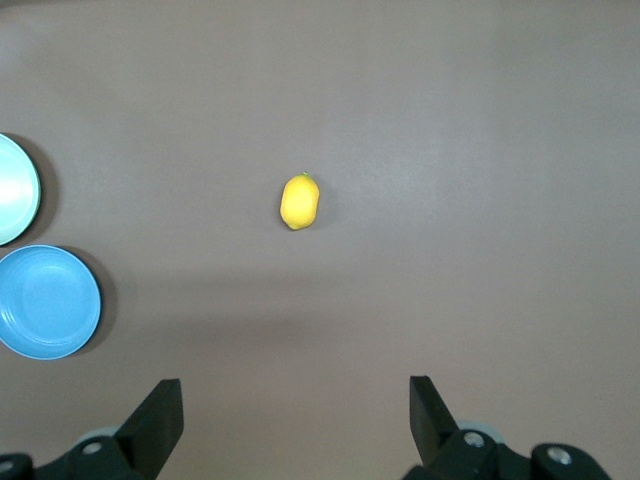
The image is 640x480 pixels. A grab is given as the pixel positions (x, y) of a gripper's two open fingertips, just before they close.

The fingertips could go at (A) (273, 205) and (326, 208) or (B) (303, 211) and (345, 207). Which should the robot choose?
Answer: A

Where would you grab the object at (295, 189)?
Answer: [[275, 201], [324, 202]]

